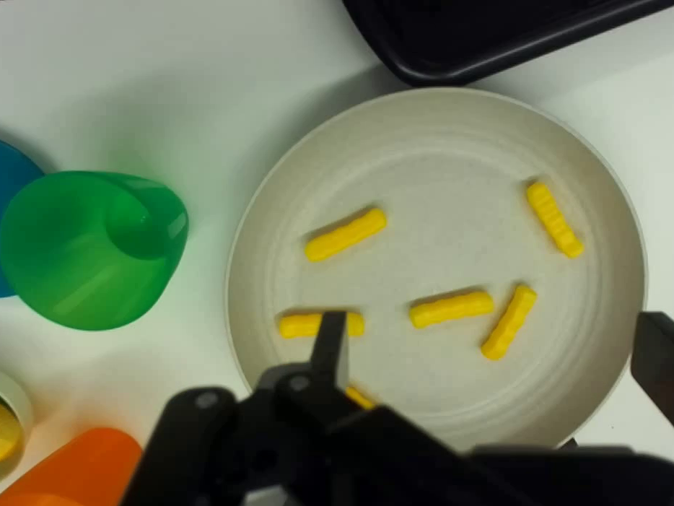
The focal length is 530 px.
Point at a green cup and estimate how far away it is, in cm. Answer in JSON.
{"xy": [92, 233], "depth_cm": 31.4}
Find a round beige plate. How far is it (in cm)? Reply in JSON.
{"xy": [432, 154], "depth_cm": 31.8}
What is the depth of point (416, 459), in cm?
8.6
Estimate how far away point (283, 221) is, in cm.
32.0
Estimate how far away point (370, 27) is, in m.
0.278
